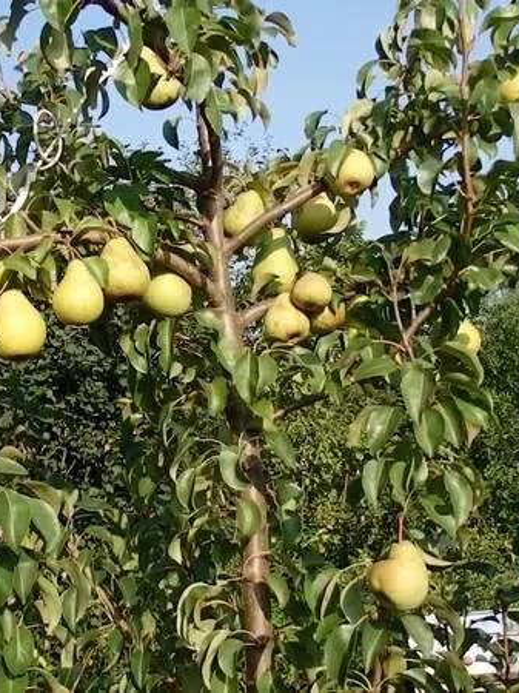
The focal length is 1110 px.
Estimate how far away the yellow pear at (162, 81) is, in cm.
155.2
